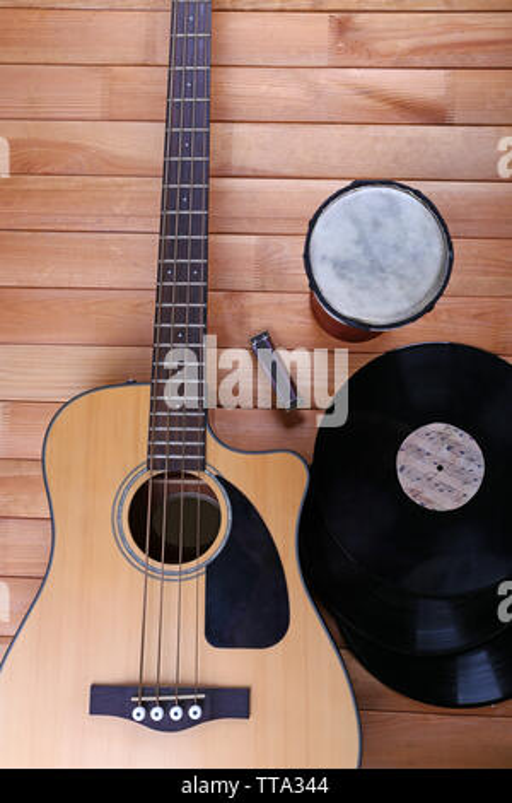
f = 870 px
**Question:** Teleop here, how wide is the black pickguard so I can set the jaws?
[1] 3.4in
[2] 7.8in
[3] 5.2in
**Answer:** 1

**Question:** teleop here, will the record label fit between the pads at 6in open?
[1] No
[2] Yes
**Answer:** 2

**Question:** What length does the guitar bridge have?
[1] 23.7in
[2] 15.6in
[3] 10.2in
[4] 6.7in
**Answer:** 4

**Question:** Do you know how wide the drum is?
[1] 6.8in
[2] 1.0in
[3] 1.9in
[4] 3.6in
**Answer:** 1

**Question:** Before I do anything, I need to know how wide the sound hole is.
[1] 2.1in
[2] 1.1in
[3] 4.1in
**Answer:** 3

